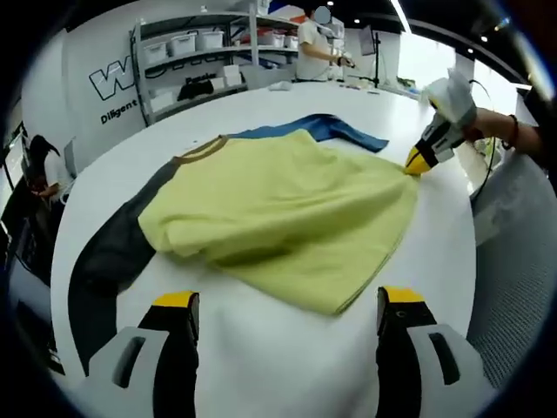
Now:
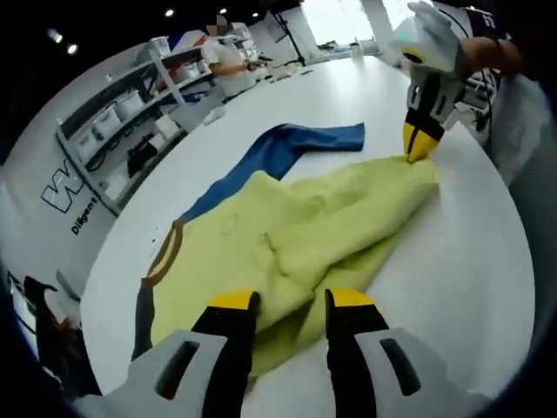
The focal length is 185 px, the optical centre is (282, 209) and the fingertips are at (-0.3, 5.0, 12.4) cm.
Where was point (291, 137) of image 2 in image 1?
[333, 124]
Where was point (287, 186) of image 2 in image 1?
[321, 147]
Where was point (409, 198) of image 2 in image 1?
[393, 191]
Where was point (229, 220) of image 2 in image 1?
[266, 150]
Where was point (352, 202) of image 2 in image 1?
[356, 173]
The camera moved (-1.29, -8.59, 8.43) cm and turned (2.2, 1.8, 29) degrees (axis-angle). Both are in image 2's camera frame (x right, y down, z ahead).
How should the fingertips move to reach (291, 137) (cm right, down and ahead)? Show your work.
In image 1: (333, 124)
Lens distortion: too large to triangulate
Estimated depth ≈ 31.0 cm
Right of the camera ≈ 1.5 cm
Down from the camera ≈ -12.8 cm
Offset = (right, down, depth) - fingertips = (1.5, -12.8, 31.0) - (-0.3, 5.0, 12.4) = (1.8, -17.8, 18.6) cm
Would closing now pinch that exact spot? no
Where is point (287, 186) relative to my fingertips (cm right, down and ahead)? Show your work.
In image 1: (321, 147)
Lens distortion: too large to triangulate
Estimated depth ≈ 23.2 cm
Right of the camera = (x - centre x) * depth / focal length = (287 - 282) * 23.2 / 185 = 0.6 cm
Down from the camera = (y - centre y) * depth / focal length = (186 - 209) * 23.2 / 185 = -2.9 cm
Offset = (right, down, depth) - fingertips = (0.6, -2.9, 23.2) - (-0.3, 5.0, 12.4) = (0.9, -7.9, 10.8) cm
Would closing now pinch that exact spot? no
